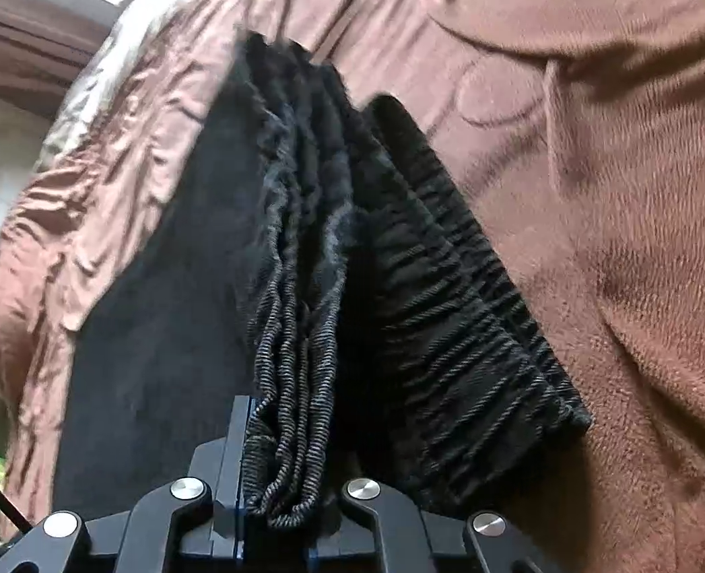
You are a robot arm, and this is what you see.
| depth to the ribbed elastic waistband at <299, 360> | 10 centimetres |
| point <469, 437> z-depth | 11 centimetres |
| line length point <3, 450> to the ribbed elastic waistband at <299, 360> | 126 centimetres |
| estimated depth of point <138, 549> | 6 centimetres |
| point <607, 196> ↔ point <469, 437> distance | 11 centimetres |
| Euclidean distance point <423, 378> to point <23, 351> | 97 centimetres |
